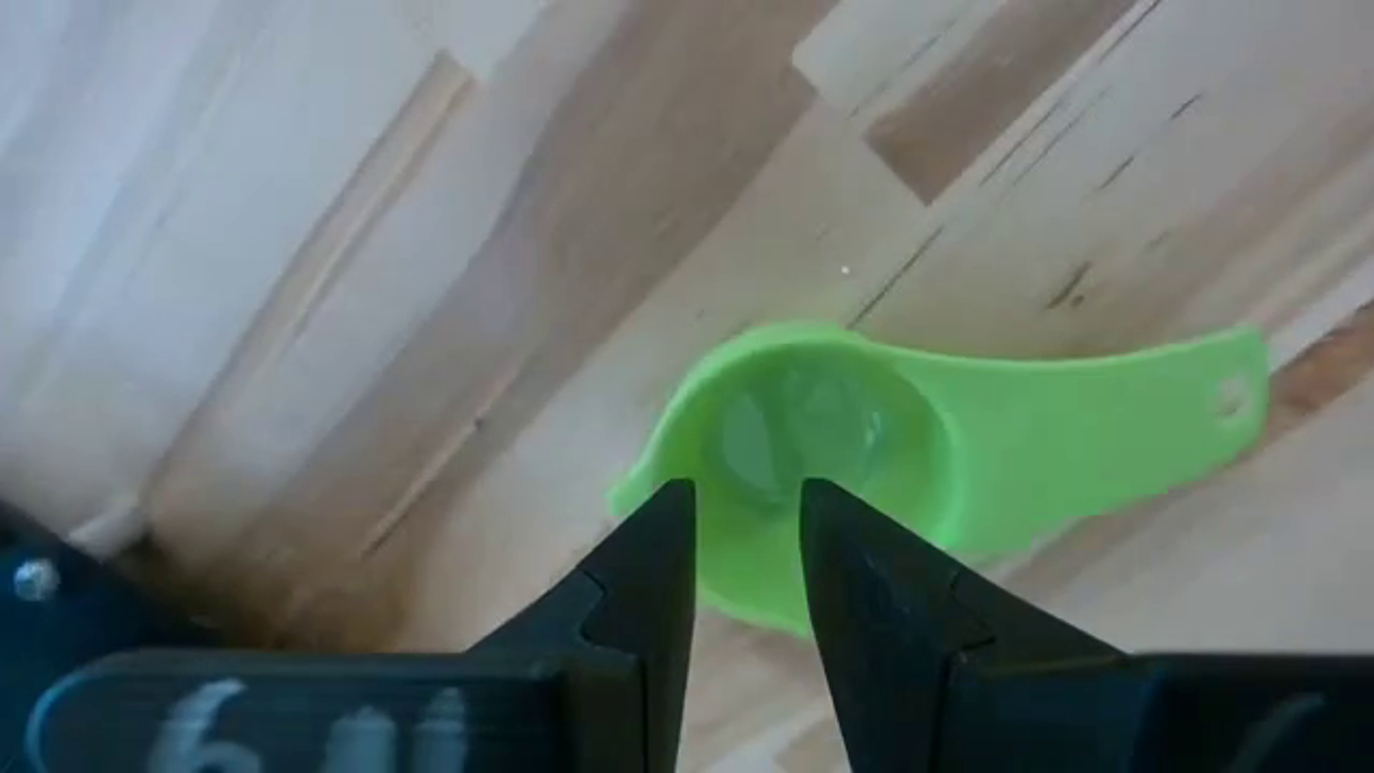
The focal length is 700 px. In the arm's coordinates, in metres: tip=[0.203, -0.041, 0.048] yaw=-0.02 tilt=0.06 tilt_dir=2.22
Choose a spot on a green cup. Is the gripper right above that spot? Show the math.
Green cup: pixel (943, 439)
Going straight down, the gripper lands at: (744, 403)
Gap right in the picture ≈ 0.040 m
Gap up in the picture ≈ -0.001 m
Picture right, in the arm's axes = (cos(yaw), sin(yaw)) = (cos(-0.02), sin(-0.02)) = (1.000, -0.020)
Picture up, in the arm's axes = (-sin(yaw), cos(yaw)) = (0.020, 1.000)
Move = gap right · picture right + gap up · picture up = 0.040 · (1.000, -0.020) + (-0.001) · (0.020, 1.000) = (0.040, -0.002) m
New position = tip + move = (0.203, -0.041) + (0.040, -0.002) = (0.243, -0.043) m
Length of the move = √(0.040² + (-0.002)²) = 0.040 m
Lined up (within 0.02 m)? 0.040 ≥ 0.02, so no
